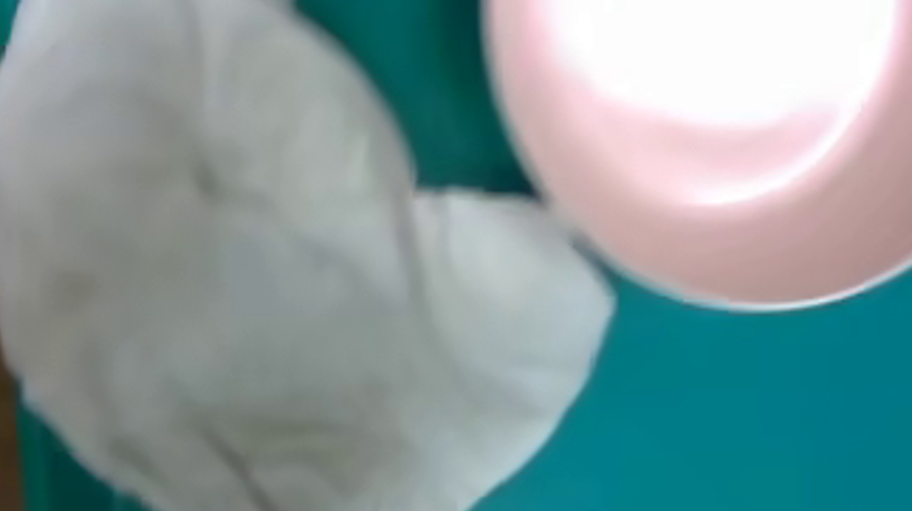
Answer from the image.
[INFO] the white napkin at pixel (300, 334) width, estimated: 14.0 centimetres
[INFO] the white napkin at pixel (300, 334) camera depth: 21.0 centimetres
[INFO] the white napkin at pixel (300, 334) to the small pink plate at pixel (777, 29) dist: 13.3 centimetres
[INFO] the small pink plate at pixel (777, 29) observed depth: 21.9 centimetres
